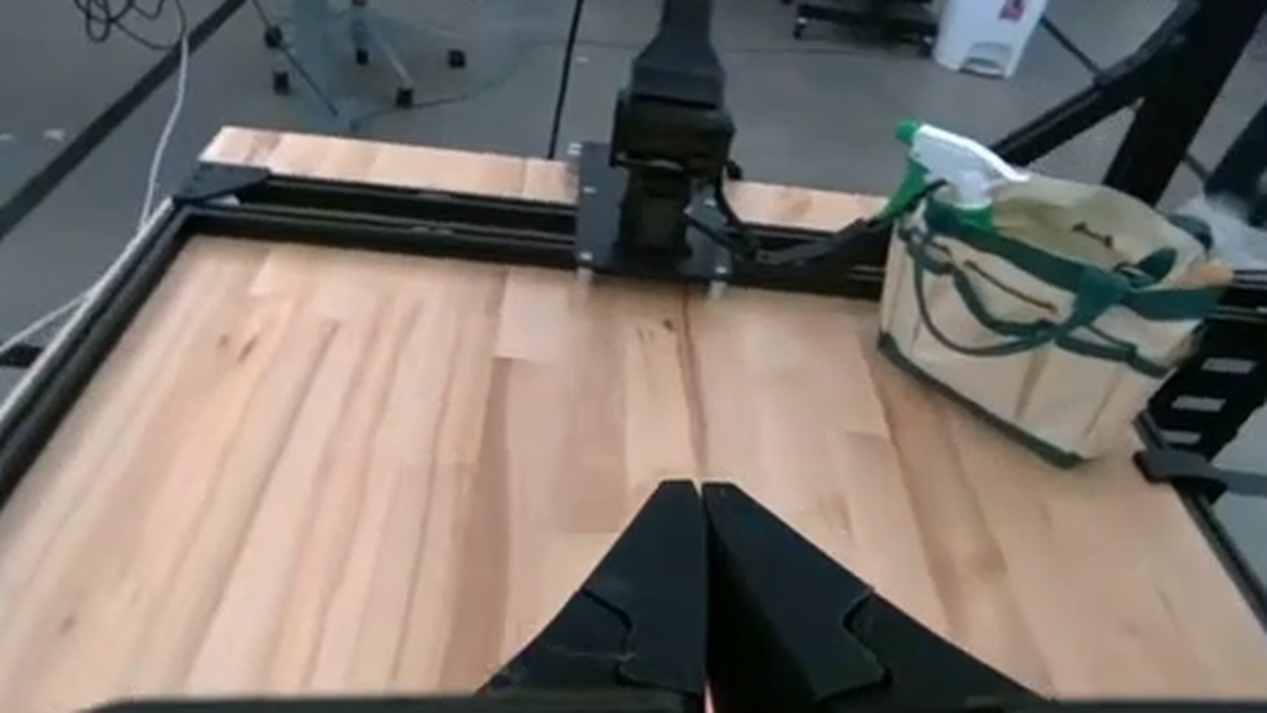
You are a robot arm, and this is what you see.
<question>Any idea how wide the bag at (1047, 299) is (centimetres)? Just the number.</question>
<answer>18</answer>
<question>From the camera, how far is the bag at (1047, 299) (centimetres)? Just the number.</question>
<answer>54</answer>
